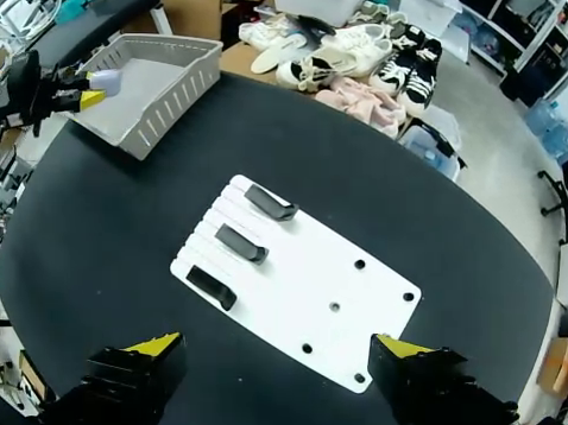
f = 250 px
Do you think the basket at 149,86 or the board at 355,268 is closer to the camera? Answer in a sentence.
It's the board.

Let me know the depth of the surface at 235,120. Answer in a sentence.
That's 383 mm.

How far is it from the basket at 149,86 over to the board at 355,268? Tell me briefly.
approx 521 mm

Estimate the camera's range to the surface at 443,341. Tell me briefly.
Estimated at 270 mm.

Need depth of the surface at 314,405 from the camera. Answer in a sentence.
I'd say 247 mm.

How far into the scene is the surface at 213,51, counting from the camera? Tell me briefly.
342 mm.

